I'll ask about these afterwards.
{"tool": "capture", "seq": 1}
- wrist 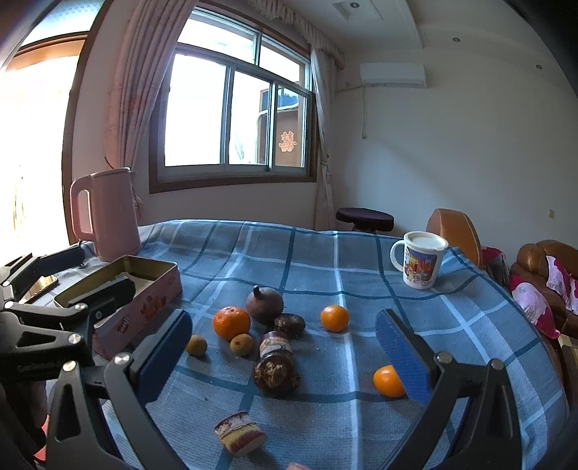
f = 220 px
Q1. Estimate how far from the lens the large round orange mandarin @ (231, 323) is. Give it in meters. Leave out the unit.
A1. 0.246

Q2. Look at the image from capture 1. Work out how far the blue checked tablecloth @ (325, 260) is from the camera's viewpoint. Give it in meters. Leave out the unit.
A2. 0.483

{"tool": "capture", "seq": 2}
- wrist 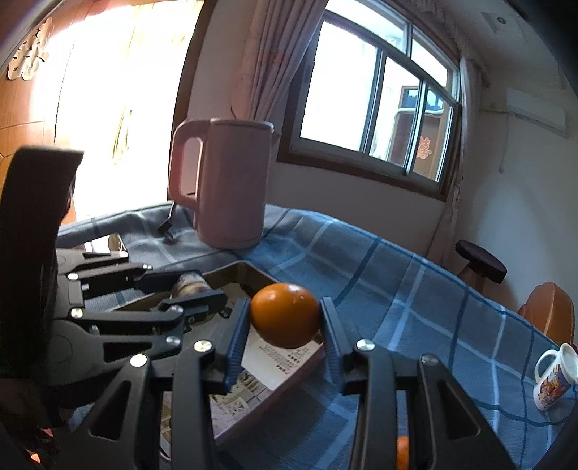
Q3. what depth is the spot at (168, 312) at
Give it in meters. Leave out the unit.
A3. 0.110

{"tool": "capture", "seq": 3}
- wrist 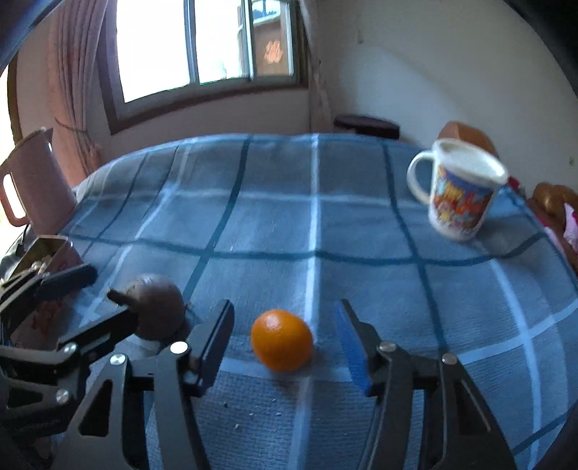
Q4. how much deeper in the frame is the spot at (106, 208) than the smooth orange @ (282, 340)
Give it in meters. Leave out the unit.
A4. 0.192

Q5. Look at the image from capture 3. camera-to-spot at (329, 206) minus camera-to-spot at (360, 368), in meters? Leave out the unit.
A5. 0.186

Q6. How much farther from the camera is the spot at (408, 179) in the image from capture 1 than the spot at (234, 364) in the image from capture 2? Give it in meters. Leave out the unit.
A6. 2.028

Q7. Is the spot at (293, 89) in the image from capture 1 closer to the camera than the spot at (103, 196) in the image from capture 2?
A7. No.

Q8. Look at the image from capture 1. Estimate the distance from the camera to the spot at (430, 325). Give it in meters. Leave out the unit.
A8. 0.272

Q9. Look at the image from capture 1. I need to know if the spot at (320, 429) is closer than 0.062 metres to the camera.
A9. No.

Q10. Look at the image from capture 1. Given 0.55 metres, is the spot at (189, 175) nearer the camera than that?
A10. No.

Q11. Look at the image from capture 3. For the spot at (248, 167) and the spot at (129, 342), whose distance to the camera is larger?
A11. spot at (248, 167)

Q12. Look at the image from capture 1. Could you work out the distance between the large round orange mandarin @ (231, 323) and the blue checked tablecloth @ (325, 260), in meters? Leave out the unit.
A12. 0.289

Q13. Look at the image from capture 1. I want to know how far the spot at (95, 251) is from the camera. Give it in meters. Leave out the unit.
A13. 0.430

